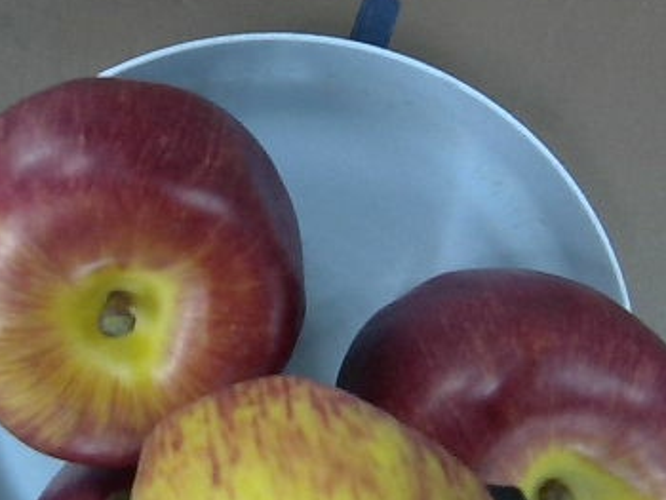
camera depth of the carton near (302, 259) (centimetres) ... Not found
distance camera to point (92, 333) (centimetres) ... 15.7
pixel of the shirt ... Not found
